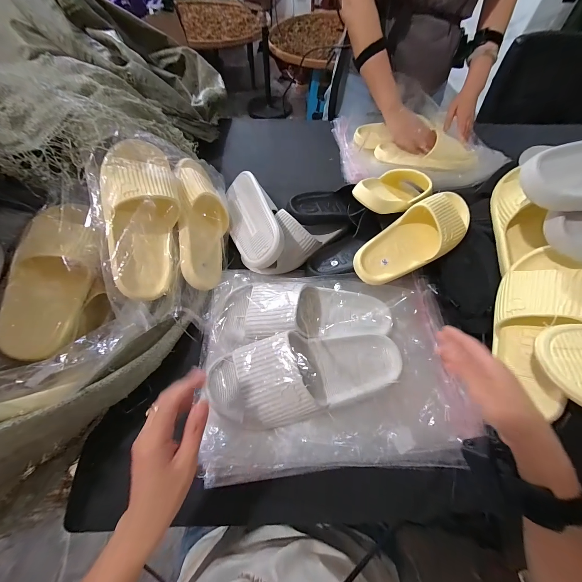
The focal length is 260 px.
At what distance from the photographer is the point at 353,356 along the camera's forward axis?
0.389 m

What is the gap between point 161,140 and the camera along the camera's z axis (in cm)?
46.5

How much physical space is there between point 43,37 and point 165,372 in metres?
0.725

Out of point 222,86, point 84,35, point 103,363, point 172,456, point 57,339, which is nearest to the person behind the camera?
point 172,456

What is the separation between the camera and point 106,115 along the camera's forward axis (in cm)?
38.9

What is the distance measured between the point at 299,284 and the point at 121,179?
313mm

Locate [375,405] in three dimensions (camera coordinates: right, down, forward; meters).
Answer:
(0.122, 0.165, 0.373)

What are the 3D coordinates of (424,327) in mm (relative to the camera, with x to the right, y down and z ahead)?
(223, 61, 437)

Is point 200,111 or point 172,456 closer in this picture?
point 172,456

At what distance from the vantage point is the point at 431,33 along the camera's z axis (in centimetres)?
63.8

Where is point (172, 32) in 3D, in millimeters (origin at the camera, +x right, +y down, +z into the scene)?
(-666, -1447, 1457)

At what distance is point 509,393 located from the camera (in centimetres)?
26.5

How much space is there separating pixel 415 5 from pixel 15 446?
106.3 centimetres

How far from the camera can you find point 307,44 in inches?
82.92

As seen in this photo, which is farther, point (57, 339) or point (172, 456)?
point (57, 339)

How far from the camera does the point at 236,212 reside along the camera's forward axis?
0.544 metres

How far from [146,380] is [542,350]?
0.510 m

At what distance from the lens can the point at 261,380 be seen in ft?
1.126

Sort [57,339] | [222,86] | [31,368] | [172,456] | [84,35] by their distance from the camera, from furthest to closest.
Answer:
1. [222,86]
2. [84,35]
3. [57,339]
4. [31,368]
5. [172,456]

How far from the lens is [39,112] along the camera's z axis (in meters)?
0.367

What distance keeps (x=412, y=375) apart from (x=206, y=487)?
33.0 cm

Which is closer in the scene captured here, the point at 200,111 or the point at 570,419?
the point at 570,419

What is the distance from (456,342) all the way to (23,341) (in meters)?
0.597
